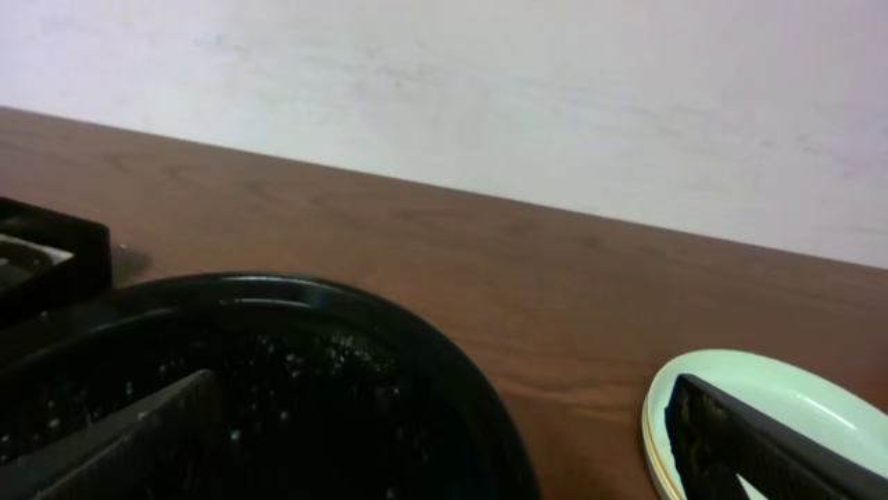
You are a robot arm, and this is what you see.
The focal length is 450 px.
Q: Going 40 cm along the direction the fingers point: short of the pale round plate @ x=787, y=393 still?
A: No
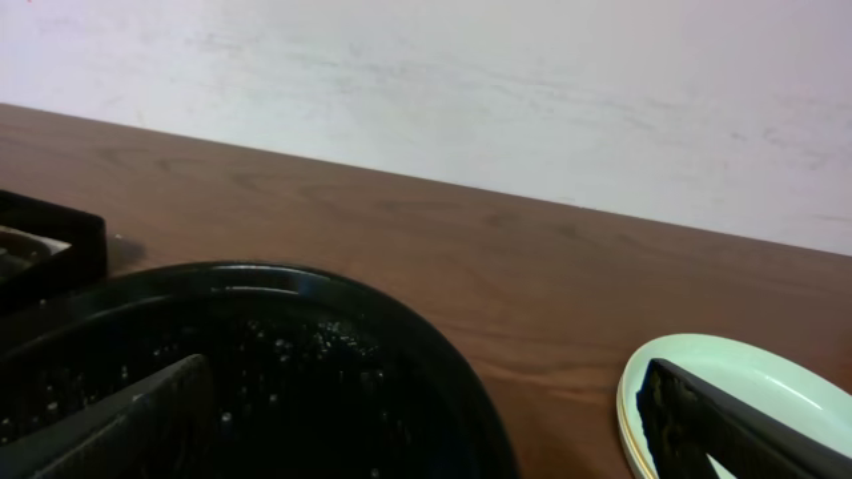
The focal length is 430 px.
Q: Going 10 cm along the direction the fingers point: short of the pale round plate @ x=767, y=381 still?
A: Yes
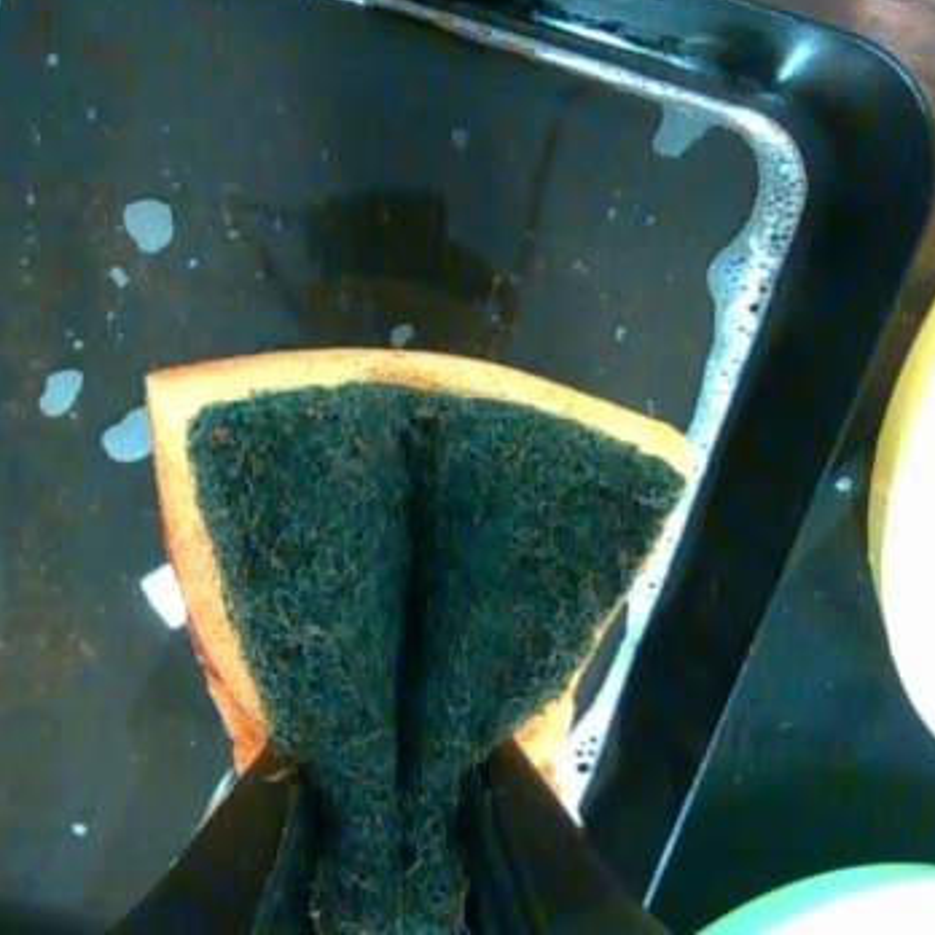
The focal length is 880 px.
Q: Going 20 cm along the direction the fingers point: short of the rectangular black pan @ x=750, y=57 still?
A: No
